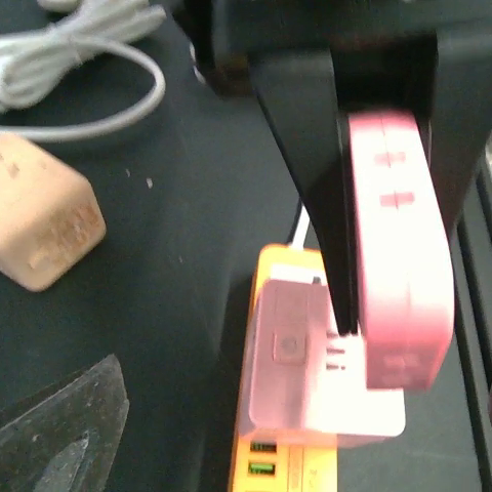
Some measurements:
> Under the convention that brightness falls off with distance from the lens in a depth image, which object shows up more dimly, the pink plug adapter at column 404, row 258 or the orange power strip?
The orange power strip.
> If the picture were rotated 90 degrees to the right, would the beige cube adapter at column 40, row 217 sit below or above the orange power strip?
Above.
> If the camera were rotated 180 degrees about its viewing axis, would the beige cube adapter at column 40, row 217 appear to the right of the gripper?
Yes.
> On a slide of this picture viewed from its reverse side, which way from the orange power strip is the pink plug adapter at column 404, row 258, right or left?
Left.
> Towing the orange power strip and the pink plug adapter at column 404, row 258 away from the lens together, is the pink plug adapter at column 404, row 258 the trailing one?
Yes.
